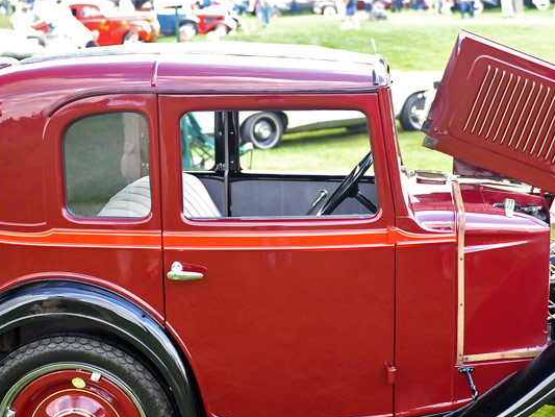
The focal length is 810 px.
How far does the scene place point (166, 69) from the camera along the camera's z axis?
3644mm

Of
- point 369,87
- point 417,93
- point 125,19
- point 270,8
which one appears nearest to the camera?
point 369,87

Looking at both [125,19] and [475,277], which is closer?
[475,277]

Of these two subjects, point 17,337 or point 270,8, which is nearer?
point 17,337

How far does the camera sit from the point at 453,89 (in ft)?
12.8

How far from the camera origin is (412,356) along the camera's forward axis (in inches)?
146

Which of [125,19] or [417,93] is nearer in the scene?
[417,93]

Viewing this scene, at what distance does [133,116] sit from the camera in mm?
3642

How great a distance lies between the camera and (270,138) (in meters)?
12.6

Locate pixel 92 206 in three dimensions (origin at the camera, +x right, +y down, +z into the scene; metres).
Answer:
(-0.83, -0.01, 3.71)

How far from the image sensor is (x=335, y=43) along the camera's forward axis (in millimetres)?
26325

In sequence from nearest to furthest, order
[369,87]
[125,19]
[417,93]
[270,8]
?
[369,87] < [417,93] < [125,19] < [270,8]

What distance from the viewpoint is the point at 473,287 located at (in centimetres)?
368

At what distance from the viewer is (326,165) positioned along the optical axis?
1130 cm

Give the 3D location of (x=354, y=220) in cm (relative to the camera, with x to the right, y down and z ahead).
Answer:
(35, 5, 359)

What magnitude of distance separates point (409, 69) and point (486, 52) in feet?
61.4

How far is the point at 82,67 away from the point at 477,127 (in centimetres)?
188

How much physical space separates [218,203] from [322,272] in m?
1.05

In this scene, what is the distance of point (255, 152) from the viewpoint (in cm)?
1221

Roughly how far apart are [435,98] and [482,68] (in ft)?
0.88

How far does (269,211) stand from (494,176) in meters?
1.30

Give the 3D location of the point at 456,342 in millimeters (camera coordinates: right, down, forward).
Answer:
(842, 629, 3721)

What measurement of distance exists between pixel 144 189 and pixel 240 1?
36236 mm
